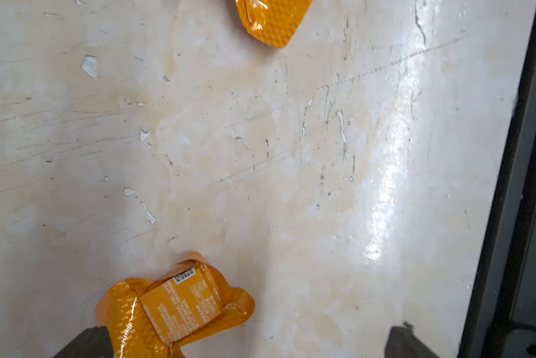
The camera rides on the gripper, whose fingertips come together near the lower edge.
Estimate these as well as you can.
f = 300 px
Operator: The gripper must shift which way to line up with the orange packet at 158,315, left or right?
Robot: left
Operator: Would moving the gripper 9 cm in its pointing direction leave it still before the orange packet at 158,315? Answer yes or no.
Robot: no
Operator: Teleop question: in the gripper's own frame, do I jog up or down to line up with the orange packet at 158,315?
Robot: down
